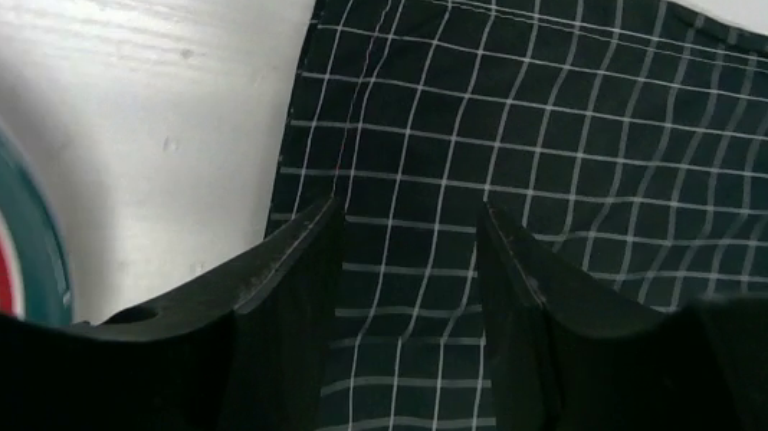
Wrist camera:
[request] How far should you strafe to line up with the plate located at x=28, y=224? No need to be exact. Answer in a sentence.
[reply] I need to move sideways to line up with the plate located at x=28, y=224, and the move is 12 cm to the left.
